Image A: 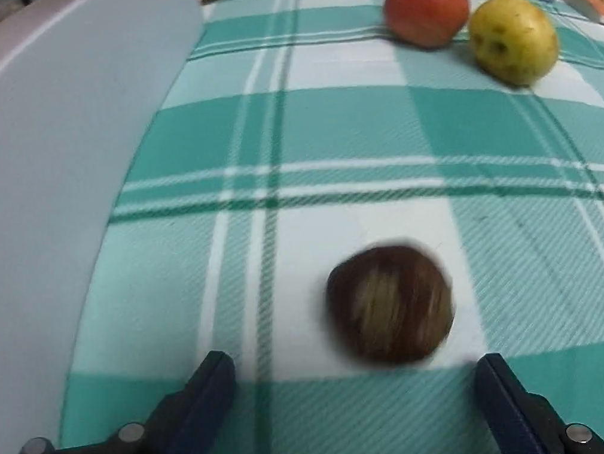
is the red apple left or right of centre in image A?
right

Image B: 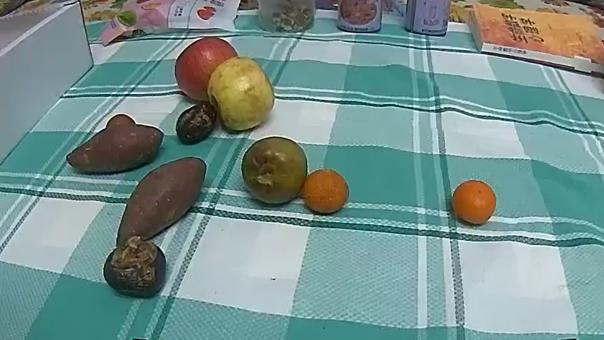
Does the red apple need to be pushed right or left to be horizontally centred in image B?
right

